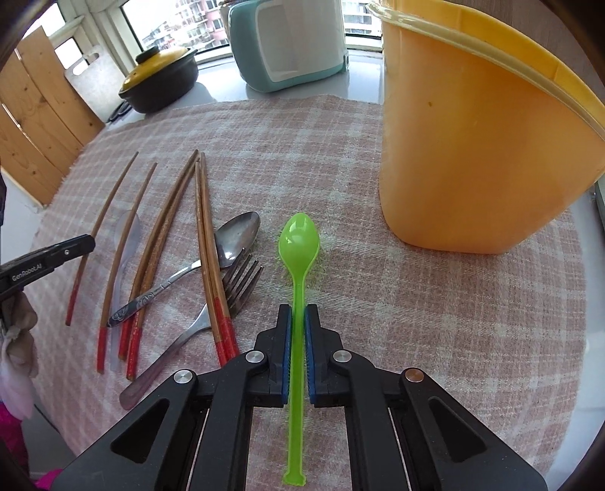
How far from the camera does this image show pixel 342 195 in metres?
0.17

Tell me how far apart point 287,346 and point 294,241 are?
63 millimetres

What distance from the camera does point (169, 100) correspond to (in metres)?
0.31

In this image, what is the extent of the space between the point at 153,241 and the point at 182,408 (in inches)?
6.63

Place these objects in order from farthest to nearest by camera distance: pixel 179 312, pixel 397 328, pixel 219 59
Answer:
pixel 219 59 > pixel 179 312 > pixel 397 328

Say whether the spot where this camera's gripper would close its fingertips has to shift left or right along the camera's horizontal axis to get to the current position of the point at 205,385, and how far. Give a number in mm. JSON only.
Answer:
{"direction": "left", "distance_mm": 33}

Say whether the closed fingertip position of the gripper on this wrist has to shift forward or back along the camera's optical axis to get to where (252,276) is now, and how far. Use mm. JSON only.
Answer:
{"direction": "forward", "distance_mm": 22}

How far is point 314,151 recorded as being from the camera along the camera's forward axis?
0.633 feet

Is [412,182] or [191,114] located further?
[191,114]

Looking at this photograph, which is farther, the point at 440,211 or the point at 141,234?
the point at 141,234

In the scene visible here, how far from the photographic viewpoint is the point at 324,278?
5.78 inches

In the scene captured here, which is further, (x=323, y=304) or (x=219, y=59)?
(x=219, y=59)

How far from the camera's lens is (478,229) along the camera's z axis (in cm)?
10.2

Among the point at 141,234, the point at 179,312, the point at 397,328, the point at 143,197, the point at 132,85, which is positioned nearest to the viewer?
the point at 397,328

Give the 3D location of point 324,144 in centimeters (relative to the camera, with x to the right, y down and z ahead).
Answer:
(2.3, -9.7, 19.5)

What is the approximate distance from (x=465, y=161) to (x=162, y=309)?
20.5cm

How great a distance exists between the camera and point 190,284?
0.522ft

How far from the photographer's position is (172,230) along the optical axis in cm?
18.3

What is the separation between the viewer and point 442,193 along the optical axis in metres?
0.09

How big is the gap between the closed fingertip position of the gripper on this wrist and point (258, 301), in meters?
0.03

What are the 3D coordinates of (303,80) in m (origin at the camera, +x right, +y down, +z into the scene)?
(0.006, -0.225, 0.246)

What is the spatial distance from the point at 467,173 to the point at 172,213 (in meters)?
0.21

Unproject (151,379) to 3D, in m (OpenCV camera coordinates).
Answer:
(-0.112, 0.098, 0.131)

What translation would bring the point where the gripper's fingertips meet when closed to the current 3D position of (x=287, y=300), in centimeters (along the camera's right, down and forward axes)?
(-0.8, -0.6, 1.5)

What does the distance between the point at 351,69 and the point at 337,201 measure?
26.8 cm

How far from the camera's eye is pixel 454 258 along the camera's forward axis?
0.14m
